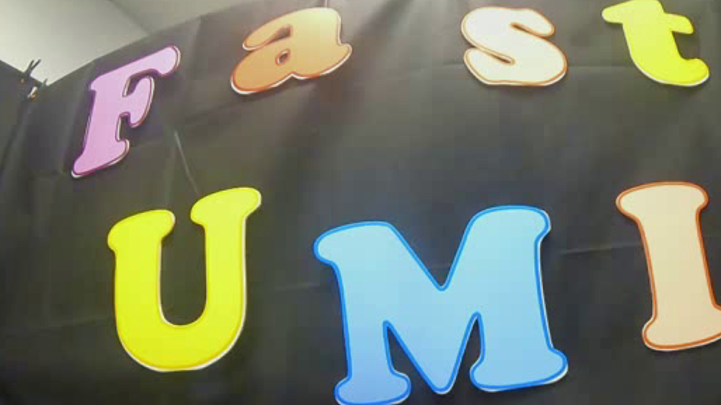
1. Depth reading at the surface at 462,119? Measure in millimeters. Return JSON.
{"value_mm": 708}
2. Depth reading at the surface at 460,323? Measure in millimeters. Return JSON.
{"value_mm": 585}
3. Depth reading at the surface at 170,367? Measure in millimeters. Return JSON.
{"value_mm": 637}
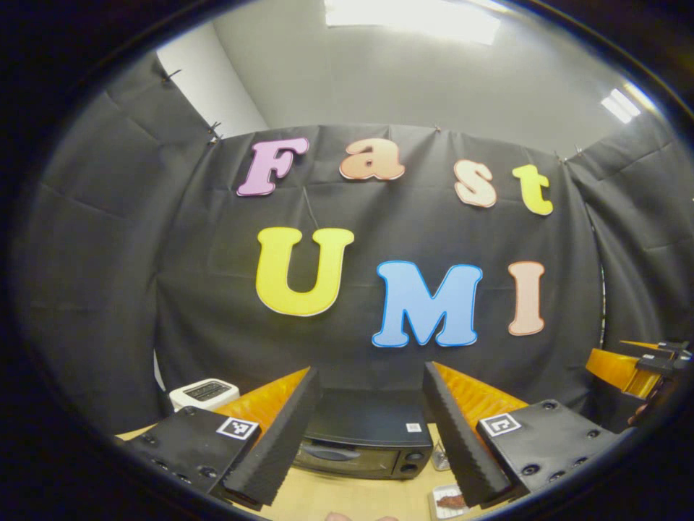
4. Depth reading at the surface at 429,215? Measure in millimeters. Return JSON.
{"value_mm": 770}
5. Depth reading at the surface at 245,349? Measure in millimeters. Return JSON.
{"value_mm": 725}
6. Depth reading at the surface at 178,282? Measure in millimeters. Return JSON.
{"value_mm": 794}
